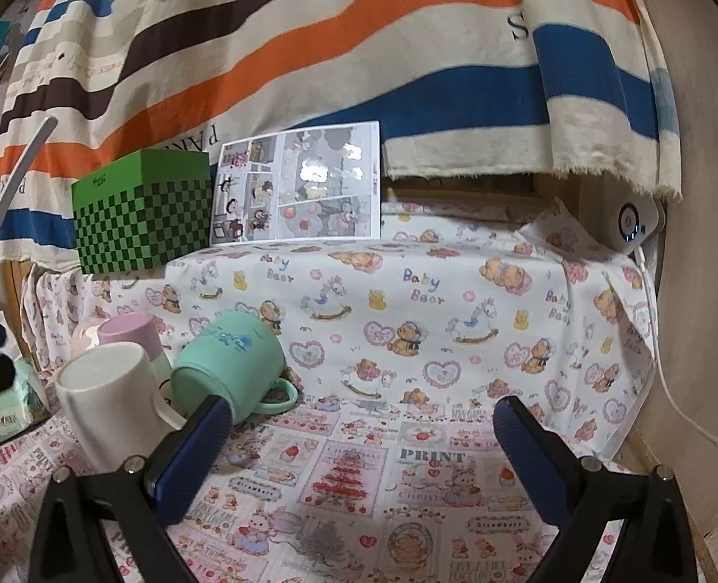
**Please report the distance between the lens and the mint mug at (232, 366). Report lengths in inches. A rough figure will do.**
9 inches

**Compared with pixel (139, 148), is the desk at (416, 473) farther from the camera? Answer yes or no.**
no

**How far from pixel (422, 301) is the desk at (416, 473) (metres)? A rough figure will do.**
0.14 metres

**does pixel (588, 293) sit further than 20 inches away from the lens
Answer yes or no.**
no

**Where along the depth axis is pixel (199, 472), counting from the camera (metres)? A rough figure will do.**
0.07 metres

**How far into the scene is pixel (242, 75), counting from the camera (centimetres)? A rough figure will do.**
34 centimetres

